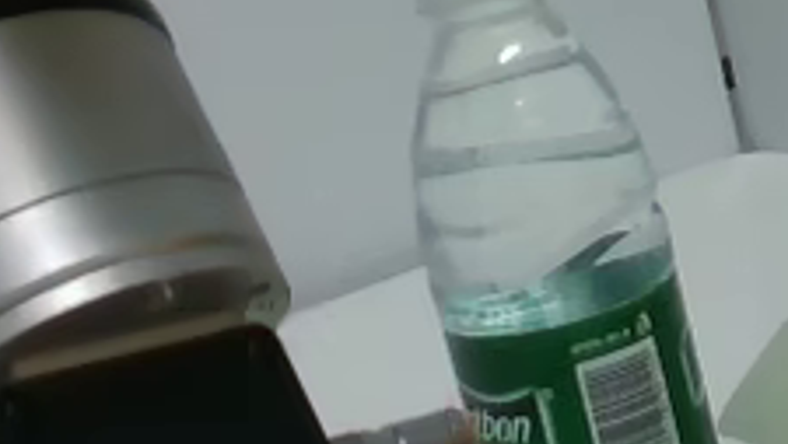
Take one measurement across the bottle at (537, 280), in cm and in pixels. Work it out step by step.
True span ~ 5.7 cm
Opposite edges: (440, 306), (671, 246)
Span in pixels = sqrt((671 - 440)**2 + (306 - 246)**2) = 239 px
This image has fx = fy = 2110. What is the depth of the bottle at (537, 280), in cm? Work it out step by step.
Distance = focal length * true span / span in pixels = 2110 * 5.7 / 239 = 50.3 cm
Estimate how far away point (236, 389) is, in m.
0.279
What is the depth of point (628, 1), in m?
0.973
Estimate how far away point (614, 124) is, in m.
0.514
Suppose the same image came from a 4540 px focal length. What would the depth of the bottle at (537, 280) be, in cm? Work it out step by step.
Distance = focal length * true span / span in pixels = 4540 * 5.7 / 239 = 108.3 cm
